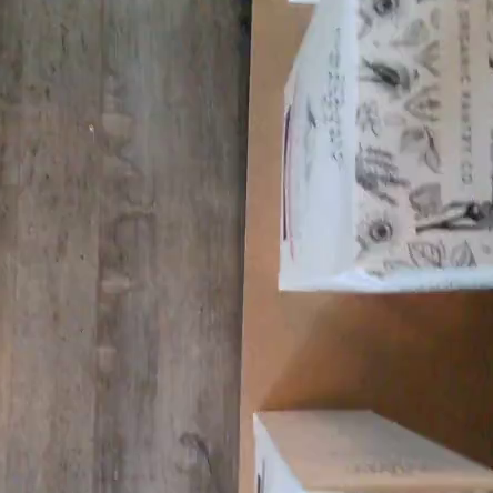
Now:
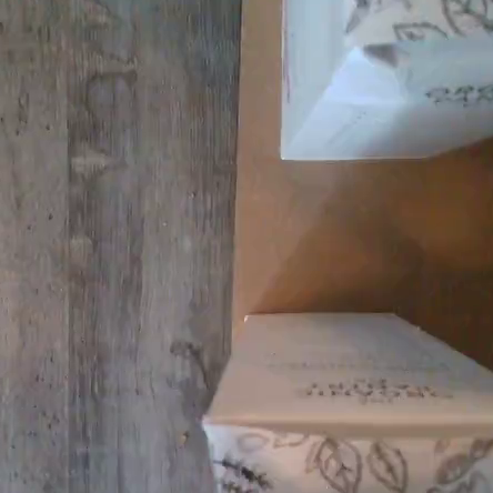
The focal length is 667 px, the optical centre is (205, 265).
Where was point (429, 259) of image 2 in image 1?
[391, 368]
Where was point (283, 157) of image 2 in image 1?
[280, 288]
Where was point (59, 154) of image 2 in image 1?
[91, 278]
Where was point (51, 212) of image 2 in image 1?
[82, 325]
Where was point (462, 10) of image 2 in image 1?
[420, 255]
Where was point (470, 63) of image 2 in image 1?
[424, 278]
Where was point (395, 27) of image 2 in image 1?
[384, 262]
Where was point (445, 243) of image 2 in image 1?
[403, 356]
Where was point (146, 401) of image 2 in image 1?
[158, 486]
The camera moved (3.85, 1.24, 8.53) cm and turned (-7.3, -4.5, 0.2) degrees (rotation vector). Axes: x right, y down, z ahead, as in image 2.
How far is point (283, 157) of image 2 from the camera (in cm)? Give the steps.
Match in image 1: (280, 288)
Lens distortion: small
Without the rotation = (280, 288) rotated by (7.3, 4.5, -0.2) degrees = (334, 202)
Shift in x = 334 - 283 = 51 px
Pixels from centre = 334 - 205 = 129 px
Depth = (focal length × move right - pixels from centre × move ahead) / shift = (667 × 3.85 - 129 × 8.53) / 51 = (2567.95 - 1100.37) / 51 = 1467.58 / 51 = 28.8 cm
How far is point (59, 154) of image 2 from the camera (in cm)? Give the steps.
Match in image 1: (91, 278)
Lens distortion: small
Without the rotation = (91, 278) rotated by (7.3, 4.5, -0.2) degrees = (144, 193)
Shift in x = 144 - 59 = 85 px
Pixels from centre = 144 - 205 = -61 px
Depth = (focal length × move right - pixels from centre × move ahead) / shift = (667 × 3.85 - (-61) × 8.53) / 85 = (2567.95 - (-520.33)) / 85 = 3088.28 / 85 = 36.3 cm
